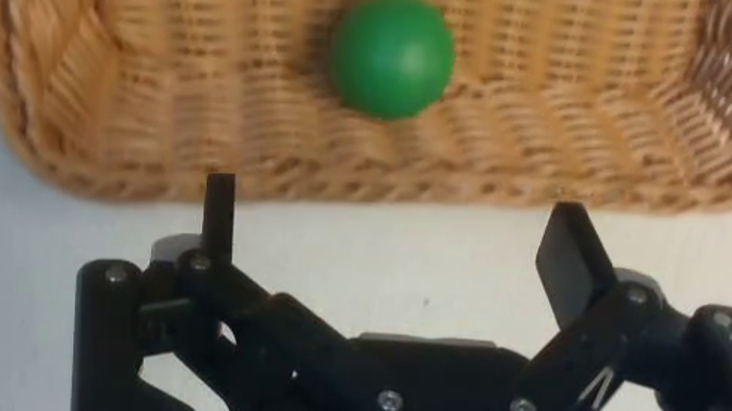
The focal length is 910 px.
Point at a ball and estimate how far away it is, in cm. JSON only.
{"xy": [391, 47], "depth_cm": 31.6}
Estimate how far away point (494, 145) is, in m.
0.337
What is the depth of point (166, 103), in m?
0.326
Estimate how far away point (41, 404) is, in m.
0.425
